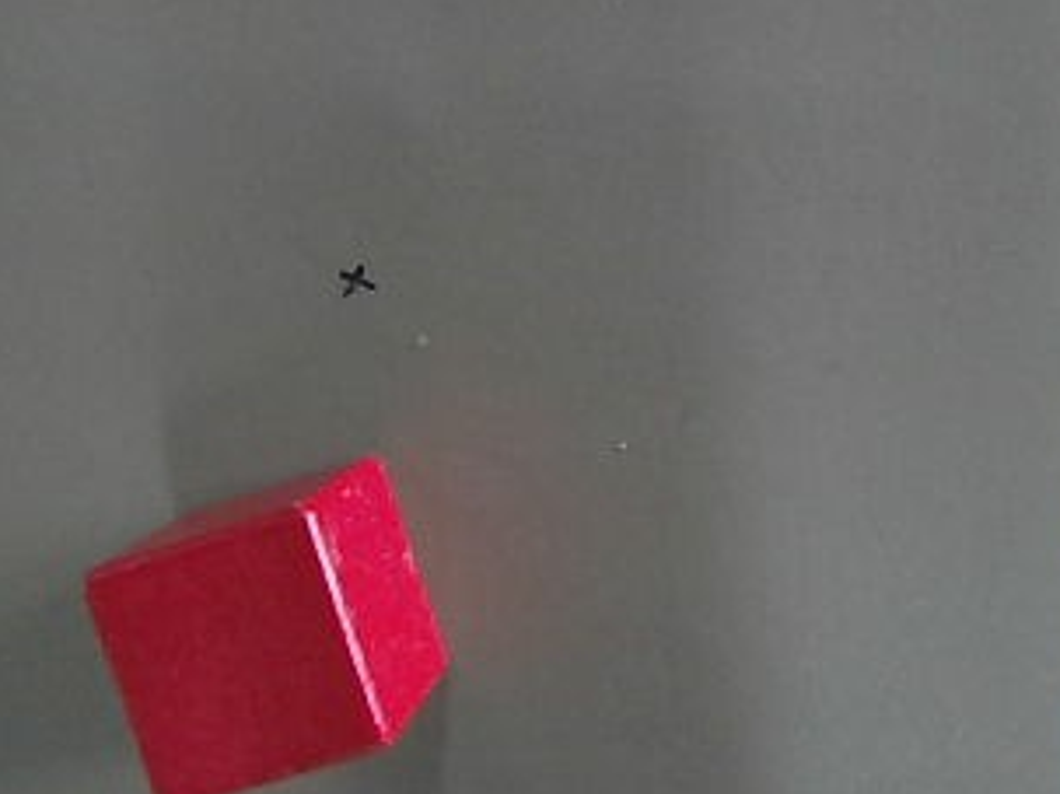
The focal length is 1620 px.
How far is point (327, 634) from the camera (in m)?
0.307
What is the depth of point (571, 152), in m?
0.350
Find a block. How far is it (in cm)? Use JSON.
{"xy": [271, 624], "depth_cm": 30.9}
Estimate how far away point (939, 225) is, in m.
0.343
